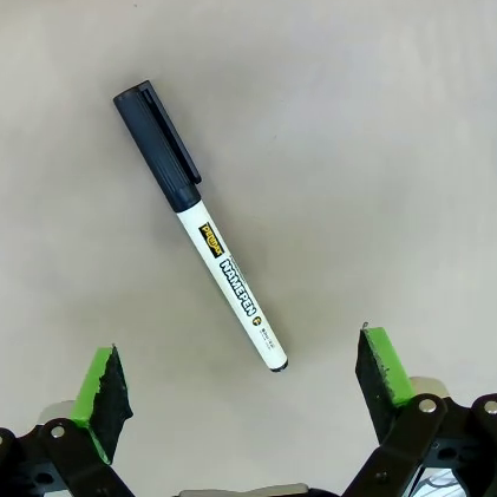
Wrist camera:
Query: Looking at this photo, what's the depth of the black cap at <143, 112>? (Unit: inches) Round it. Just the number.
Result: 6
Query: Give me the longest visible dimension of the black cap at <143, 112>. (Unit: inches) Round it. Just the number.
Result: 2
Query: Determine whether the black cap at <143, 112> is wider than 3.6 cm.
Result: No
